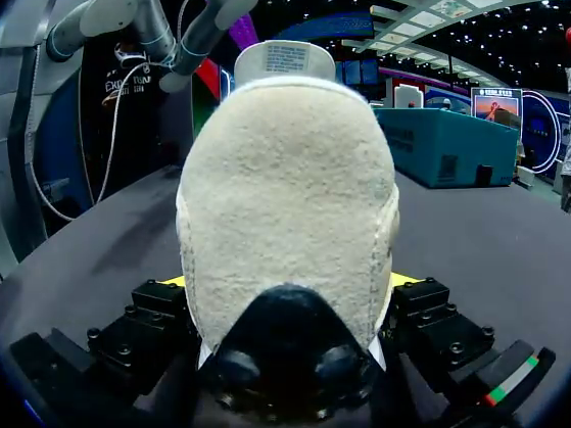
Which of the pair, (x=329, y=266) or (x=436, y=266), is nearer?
(x=329, y=266)

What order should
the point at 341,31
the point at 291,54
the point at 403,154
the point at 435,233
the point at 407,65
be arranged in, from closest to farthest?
the point at 291,54, the point at 435,233, the point at 403,154, the point at 341,31, the point at 407,65

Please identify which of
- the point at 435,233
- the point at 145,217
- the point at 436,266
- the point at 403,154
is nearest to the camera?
the point at 436,266

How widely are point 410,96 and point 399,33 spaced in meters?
2.345

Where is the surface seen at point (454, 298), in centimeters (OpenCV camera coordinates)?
(12.1, 6.6, 11.3)

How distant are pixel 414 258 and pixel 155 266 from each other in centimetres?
22.6

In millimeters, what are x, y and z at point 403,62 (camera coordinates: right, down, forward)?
(4140, -5141, 5298)

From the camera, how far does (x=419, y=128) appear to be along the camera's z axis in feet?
1.089

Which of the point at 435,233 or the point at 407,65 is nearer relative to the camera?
the point at 435,233

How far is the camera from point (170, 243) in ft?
0.647

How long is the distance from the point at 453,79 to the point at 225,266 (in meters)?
9.352

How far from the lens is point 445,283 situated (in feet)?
0.423

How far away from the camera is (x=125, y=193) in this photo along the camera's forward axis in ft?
1.122

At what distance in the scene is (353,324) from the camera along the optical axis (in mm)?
58

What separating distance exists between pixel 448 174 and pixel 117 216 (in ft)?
1.805

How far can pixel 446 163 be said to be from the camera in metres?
0.296

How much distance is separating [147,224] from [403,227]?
305 mm

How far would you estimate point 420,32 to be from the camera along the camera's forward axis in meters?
4.113

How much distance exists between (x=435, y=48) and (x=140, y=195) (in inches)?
348.81

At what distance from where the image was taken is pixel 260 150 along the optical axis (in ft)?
0.181

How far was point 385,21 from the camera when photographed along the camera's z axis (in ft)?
14.021

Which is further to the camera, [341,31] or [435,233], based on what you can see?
[341,31]

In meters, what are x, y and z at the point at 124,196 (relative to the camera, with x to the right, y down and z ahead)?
(-0.307, -0.024, 0.327)
